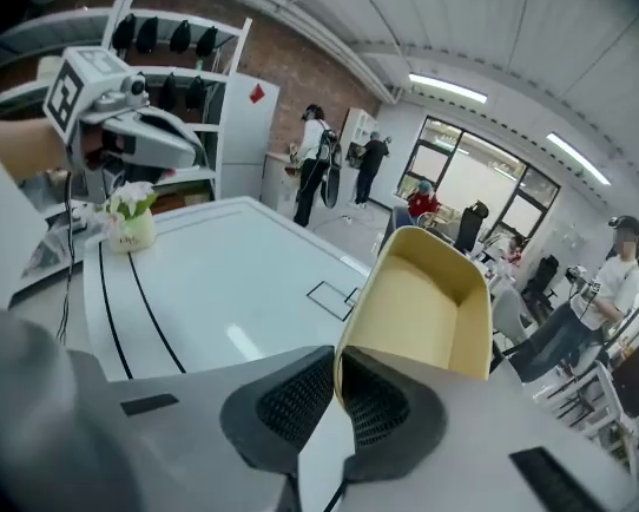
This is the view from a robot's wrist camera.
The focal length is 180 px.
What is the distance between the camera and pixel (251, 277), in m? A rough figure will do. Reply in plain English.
From the viewpoint of this photo, pixel (251, 277) is 0.38 m away.
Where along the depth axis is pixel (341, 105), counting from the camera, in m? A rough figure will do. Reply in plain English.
Seen from the camera, pixel (341, 105) lies at a depth of 2.85 m.
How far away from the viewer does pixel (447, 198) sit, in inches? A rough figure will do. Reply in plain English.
The distance between the lens and pixel (447, 198) is 140 in.
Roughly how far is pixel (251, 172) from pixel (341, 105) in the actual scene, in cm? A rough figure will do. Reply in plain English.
Straight-line distance, pixel (251, 172) to pixel (341, 105): 245 cm.
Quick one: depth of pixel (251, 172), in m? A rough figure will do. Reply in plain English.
The distance from the camera to pixel (251, 172) is 1.90 m.
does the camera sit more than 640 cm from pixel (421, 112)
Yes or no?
No.
